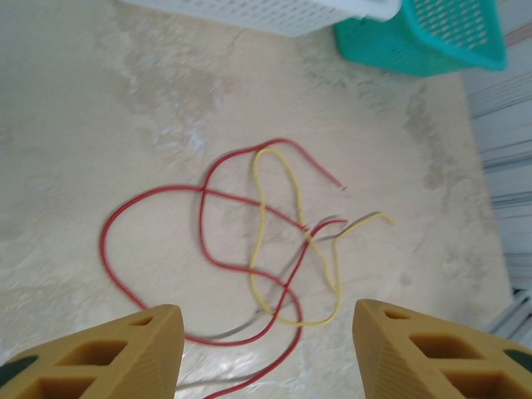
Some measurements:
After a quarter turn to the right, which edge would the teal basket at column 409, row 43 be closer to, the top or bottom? bottom
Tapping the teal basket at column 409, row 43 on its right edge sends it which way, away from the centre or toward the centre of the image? toward the centre
